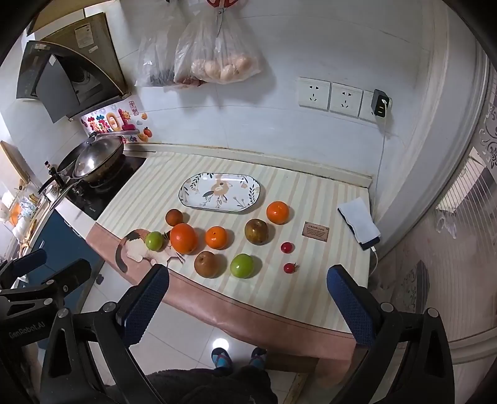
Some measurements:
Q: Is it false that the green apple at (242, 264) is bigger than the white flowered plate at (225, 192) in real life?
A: yes
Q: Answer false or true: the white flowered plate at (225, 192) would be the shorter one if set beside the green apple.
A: false
